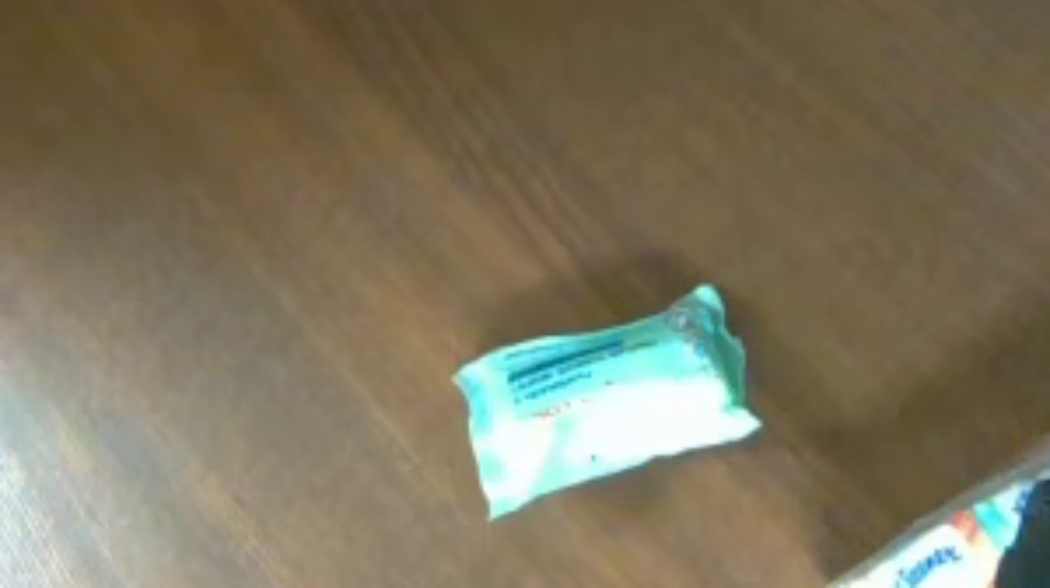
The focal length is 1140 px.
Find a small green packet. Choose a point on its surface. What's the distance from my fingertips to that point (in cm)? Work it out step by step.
Where the fingertips would meet: at (442, 553), depth ≈ 9.5 cm
Small green packet: at (596, 404), depth ≈ 45.1 cm
Forward = object depth − fingertip depth = 45.1 − 9.5 = 35.6 cm
Right of the fingertips ≈ 5.7 cm
Down from the fingertips ≈ 6.7 cm
Straight-line distance = √(forward² + right² + down²) = √(35.6² + 5.7² + 6.7²) = 36.7 cm
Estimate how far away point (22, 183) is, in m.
0.563
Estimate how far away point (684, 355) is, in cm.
44.9
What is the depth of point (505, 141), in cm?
54.5
